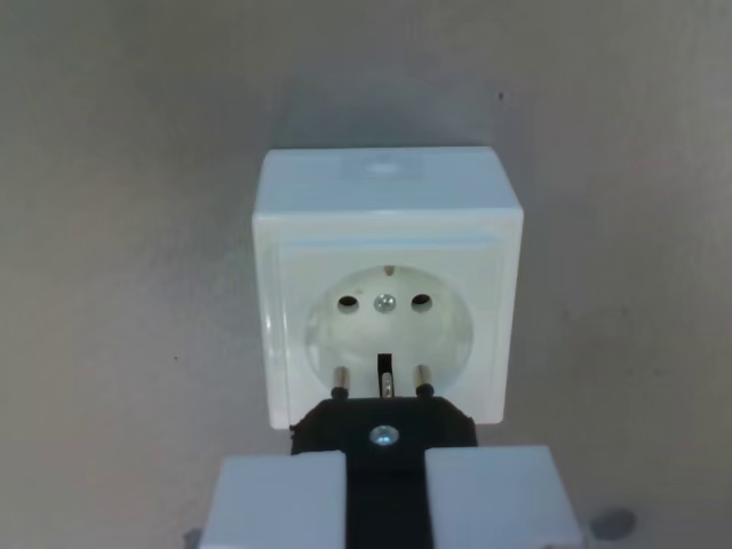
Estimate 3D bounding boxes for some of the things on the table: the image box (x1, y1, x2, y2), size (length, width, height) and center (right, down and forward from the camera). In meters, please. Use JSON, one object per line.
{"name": "white power socket", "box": [253, 148, 523, 429], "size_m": [0.060, 0.059, 0.052], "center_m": [0.004, 0.001, 0.184]}

